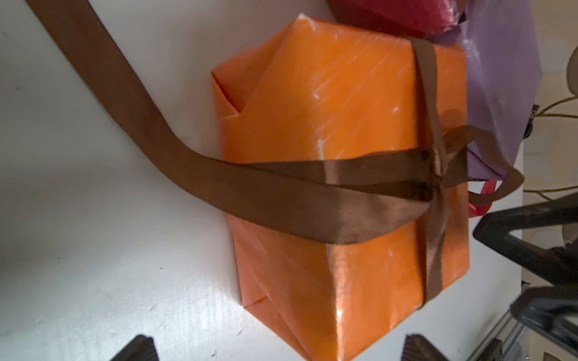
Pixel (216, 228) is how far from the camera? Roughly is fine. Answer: About 164 millimeters.
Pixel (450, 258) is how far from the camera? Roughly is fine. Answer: About 179 millimeters.
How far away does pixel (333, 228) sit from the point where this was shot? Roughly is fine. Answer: About 111 millimeters.
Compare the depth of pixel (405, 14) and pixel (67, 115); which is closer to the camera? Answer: Pixel (67, 115).
